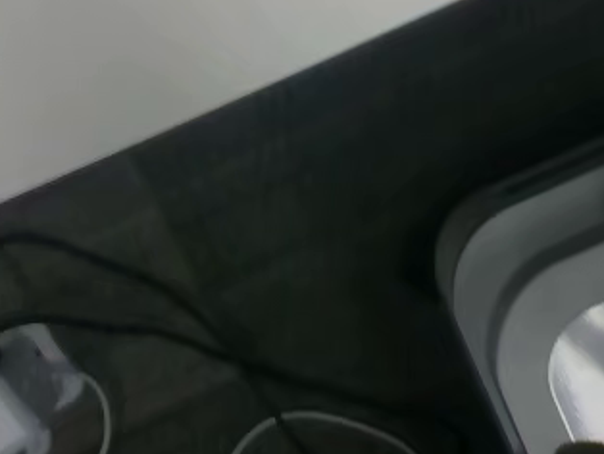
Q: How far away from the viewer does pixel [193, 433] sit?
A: Roughly 49.9 in from the viewpoint.
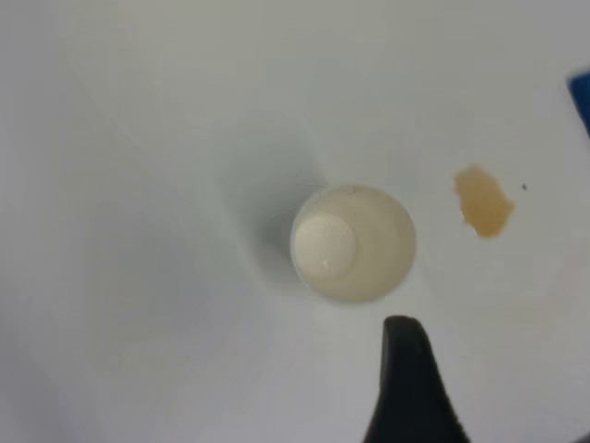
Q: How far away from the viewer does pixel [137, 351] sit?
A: Roughly 19.0 in from the viewpoint.
